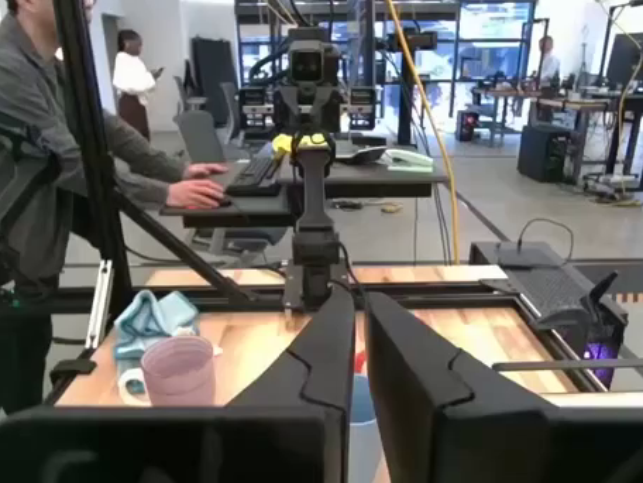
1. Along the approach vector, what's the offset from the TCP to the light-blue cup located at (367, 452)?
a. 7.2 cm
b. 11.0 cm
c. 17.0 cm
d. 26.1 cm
d. 26.1 cm
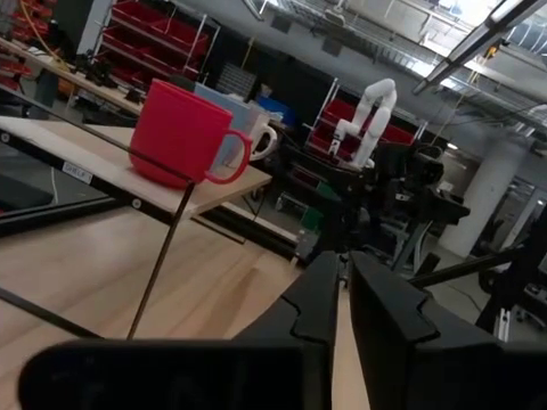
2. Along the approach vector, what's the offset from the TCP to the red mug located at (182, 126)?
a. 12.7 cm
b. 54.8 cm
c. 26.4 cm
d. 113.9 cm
c. 26.4 cm
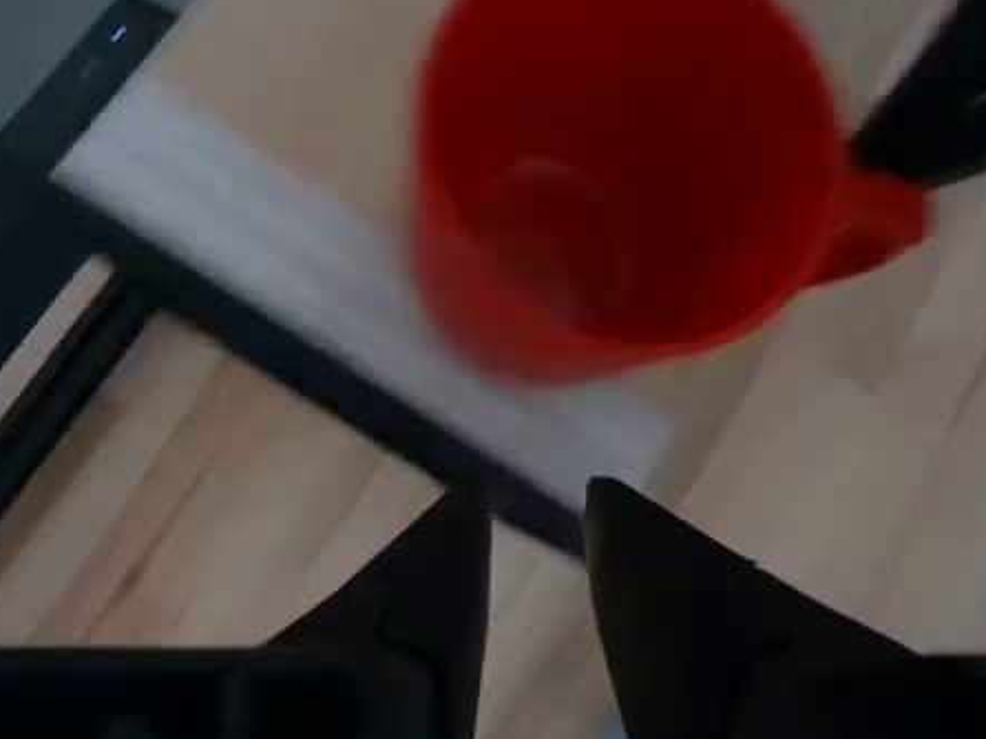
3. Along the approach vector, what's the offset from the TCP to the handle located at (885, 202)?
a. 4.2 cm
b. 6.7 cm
b. 6.7 cm
